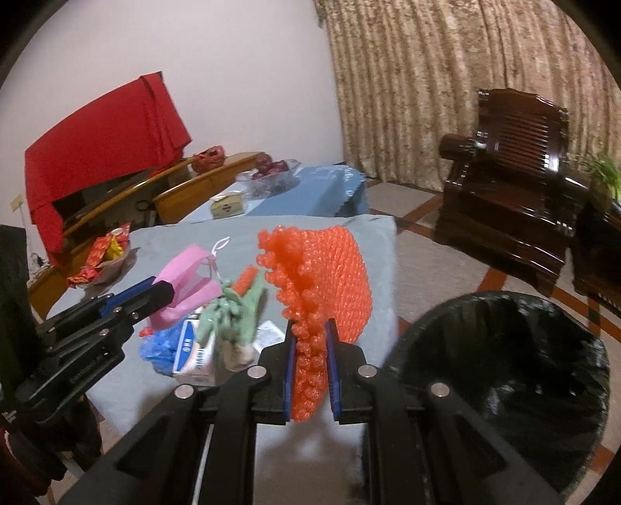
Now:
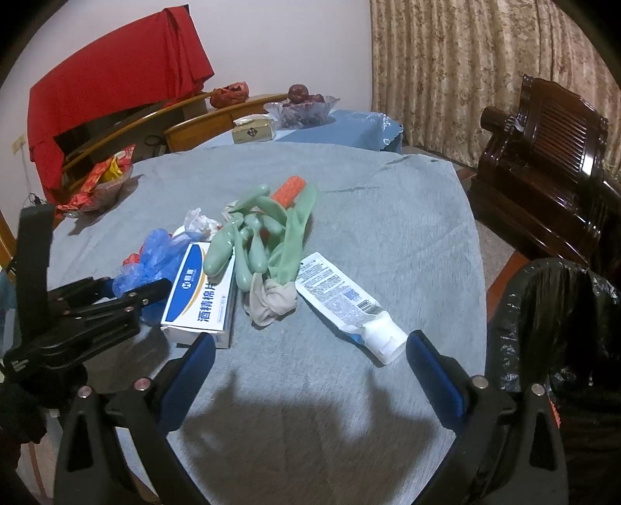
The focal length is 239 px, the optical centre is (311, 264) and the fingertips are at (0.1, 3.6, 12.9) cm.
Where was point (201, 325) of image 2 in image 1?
[197, 373]
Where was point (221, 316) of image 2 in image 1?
[208, 366]
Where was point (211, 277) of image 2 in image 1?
[200, 344]
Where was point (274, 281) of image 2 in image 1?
[238, 344]
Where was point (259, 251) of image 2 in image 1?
[228, 325]
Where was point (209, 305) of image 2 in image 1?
[201, 361]
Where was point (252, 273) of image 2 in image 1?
[224, 340]
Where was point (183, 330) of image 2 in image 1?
[186, 376]
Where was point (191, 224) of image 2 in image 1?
[184, 306]
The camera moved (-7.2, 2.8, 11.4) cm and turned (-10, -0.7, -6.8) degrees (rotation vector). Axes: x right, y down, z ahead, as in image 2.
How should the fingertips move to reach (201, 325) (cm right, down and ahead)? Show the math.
Match in image 1: (197, 373)
Lens distortion: too large to triangulate
Depth by eye ≈ 16.2 cm
Right of the camera ≈ -8.2 cm
Down from the camera ≈ 4.6 cm
From the fingertips = (right, down, depth) - fingertips = (-8.2, 4.6, 16.2) - (0.1, 3.6, 12.9) = (-8.3, 1.0, 3.3) cm
Would closing now pinch that exact spot? no
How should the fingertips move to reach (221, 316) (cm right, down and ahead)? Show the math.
Match in image 1: (208, 366)
Lens distortion: too large to triangulate
Depth by eye ≈ 17.2 cm
Right of the camera ≈ -7.0 cm
Down from the camera ≈ 3.9 cm
From the fingertips = (right, down, depth) - fingertips = (-7.0, 3.9, 17.2) - (0.1, 3.6, 12.9) = (-7.1, 0.3, 4.3) cm
Would closing now pinch that exact spot? no
